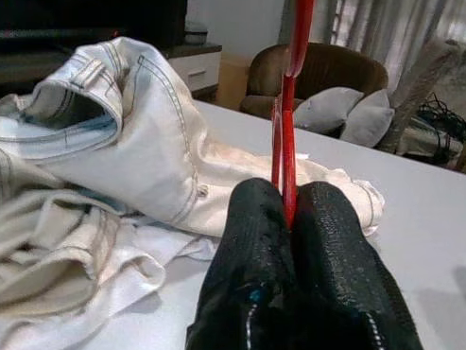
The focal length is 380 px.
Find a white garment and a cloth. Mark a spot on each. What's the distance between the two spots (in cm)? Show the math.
White garment: at (132, 274), depth ~ 28.6 cm
Cloth: at (113, 125), depth ~ 31.1 cm
Difference across the image ~ 11.8 cm
Depth difference = 31.1 - 28.6 = 2.5 cm
Distance = sqrt(difference across the image**2 + depth difference**2) = sqrt(11.8**2 + 2.5**2) = 12.1 cm
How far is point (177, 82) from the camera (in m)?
0.346
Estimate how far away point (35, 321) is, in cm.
24.4
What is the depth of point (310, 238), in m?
0.074
